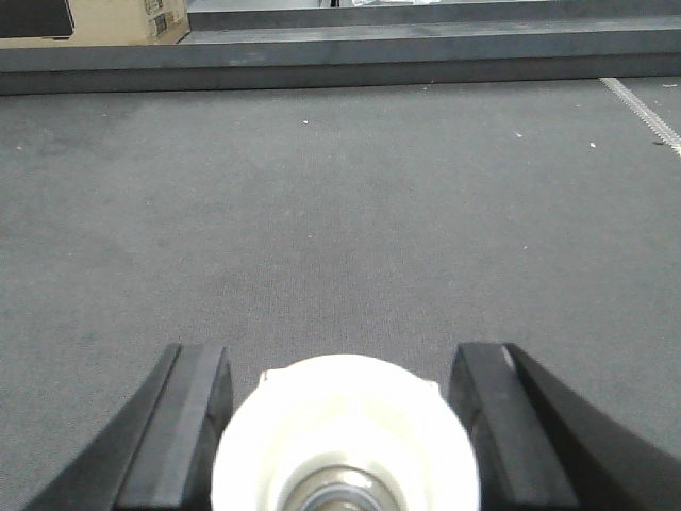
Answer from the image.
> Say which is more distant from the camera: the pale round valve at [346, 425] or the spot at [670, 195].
The spot at [670, 195] is more distant.
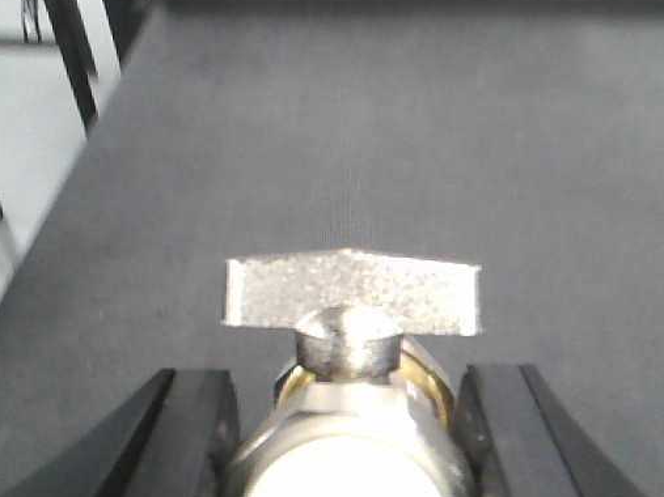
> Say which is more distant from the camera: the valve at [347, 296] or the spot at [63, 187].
The spot at [63, 187] is more distant.
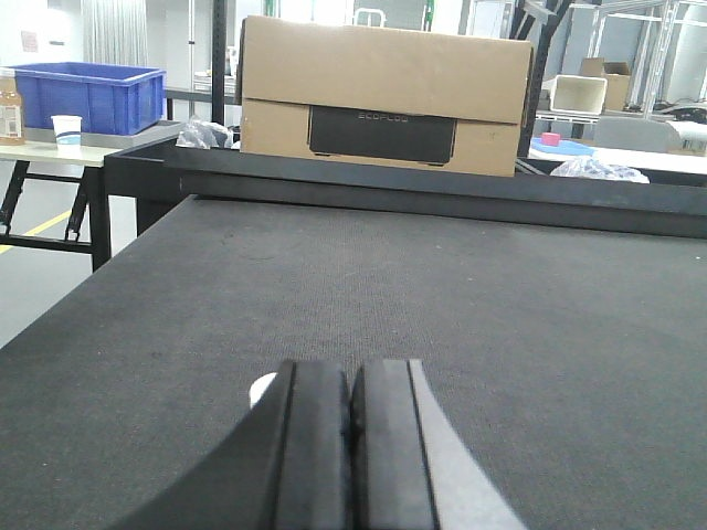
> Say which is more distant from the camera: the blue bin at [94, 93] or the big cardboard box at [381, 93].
The blue bin is more distant.
